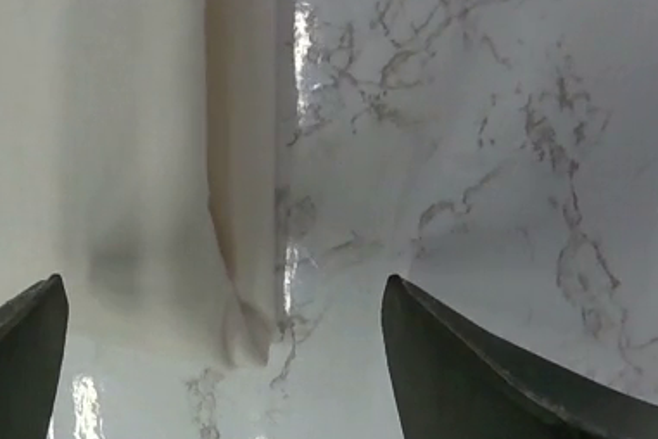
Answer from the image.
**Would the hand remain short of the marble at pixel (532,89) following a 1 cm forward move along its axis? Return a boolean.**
true

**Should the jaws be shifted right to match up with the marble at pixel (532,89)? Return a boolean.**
true

